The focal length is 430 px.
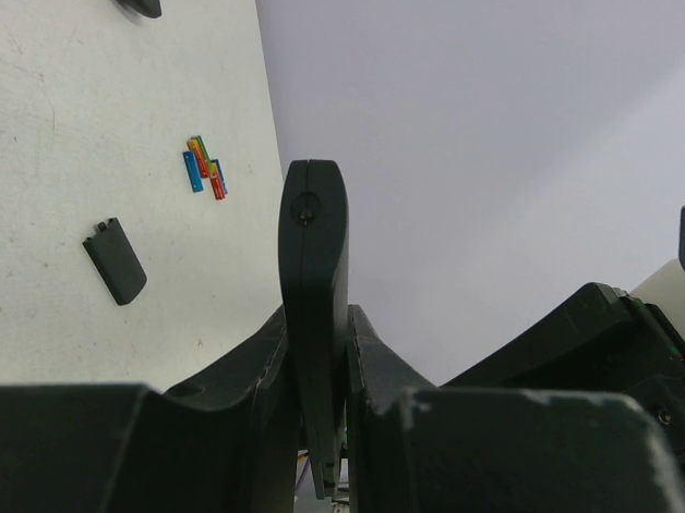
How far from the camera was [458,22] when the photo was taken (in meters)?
0.79

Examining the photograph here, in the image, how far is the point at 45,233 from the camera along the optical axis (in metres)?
0.25

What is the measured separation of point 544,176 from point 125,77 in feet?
2.29

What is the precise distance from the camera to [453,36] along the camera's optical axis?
792 millimetres

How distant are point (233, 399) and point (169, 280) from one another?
343 millimetres

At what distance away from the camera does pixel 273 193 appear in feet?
2.47

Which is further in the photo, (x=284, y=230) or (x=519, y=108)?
(x=519, y=108)

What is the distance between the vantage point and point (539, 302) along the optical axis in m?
0.80

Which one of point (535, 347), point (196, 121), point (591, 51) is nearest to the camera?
point (535, 347)

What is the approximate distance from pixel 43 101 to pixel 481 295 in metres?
0.73

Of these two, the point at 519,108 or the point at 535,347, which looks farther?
the point at 519,108

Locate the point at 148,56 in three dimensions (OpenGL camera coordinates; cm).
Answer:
(-18.4, 19.1, -40.4)

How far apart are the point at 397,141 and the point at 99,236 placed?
24.63 inches

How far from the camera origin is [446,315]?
2.710ft

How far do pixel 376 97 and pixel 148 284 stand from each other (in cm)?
61.3

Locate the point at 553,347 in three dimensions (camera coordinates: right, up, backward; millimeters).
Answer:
(88, -38, -178)

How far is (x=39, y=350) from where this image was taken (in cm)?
23.9

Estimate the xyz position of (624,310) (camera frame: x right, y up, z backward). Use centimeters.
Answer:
(11.1, -2.2, -16.8)

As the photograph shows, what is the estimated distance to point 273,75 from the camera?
0.84m

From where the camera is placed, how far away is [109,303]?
0.30 m

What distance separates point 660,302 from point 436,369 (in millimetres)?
695

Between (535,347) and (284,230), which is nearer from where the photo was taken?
(284,230)

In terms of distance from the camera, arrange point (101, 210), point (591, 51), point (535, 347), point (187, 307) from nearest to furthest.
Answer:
point (535, 347) < point (101, 210) < point (187, 307) < point (591, 51)
